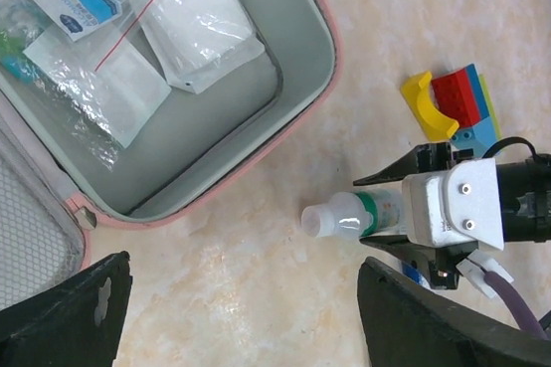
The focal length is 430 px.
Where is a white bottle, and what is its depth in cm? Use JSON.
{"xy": [360, 213], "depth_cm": 38.5}
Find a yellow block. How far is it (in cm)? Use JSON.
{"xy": [439, 125], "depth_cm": 48.0}
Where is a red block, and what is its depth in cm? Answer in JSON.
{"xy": [454, 91], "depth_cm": 48.1}
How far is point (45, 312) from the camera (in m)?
0.09
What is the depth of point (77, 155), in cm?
30.3
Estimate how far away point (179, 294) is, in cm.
34.8
